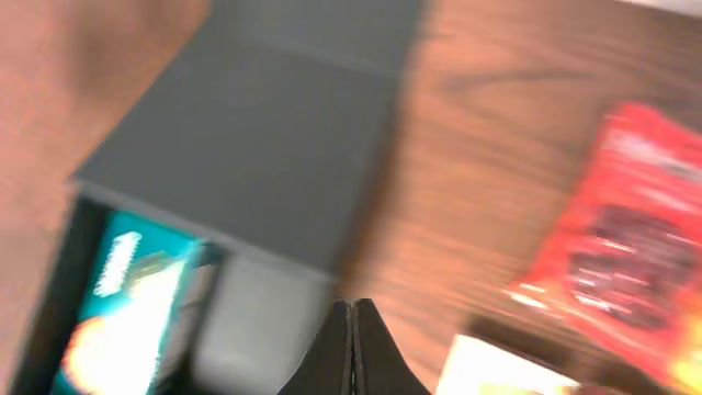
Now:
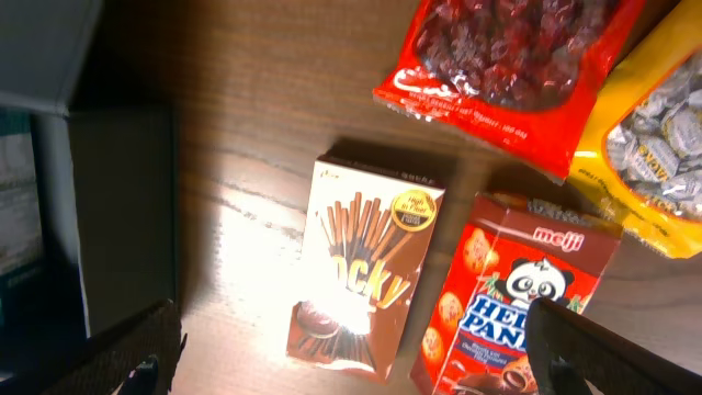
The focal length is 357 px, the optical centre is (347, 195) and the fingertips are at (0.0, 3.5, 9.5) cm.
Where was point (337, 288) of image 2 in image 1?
out of view
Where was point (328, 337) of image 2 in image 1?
out of view
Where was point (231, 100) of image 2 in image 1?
[397, 271]
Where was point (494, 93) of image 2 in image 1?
[612, 309]
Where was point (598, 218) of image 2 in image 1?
out of view
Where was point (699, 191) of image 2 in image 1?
out of view
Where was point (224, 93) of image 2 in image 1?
[392, 265]
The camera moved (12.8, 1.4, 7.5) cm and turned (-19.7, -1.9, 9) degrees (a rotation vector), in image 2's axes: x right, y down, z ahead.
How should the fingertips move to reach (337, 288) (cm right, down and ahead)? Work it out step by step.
Match in image 1: out of view, so can't triangulate
Depth by eye: about 22.9 cm
Right of the camera = (x - centre x) * depth / focal length = (337 - 347) * 22.9 / 357 = -0.6 cm
Down from the camera = (y - centre y) * depth / focal length = (288 - 195) * 22.9 / 357 = 6.0 cm
From the fingertips = (right, down, depth) - fingertips = (-0.6, 6.0, 22.9) - (0.0, 3.5, 9.5) = (-0.6, 2.5, 13.4) cm
Between the fingers? no
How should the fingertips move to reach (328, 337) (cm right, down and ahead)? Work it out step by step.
Match in image 1: out of view, so can't triangulate
Depth by eye: about 24.3 cm
Right of the camera = (x - centre x) * depth / focal length = (328 - 347) * 24.3 / 357 = -1.3 cm
Down from the camera = (y - centre y) * depth / focal length = (337 - 195) * 24.3 / 357 = 9.7 cm
From the fingertips = (right, down, depth) - fingertips = (-1.3, 9.7, 24.3) - (0.0, 3.5, 9.5) = (-1.3, 6.2, 14.8) cm
Between the fingers? no
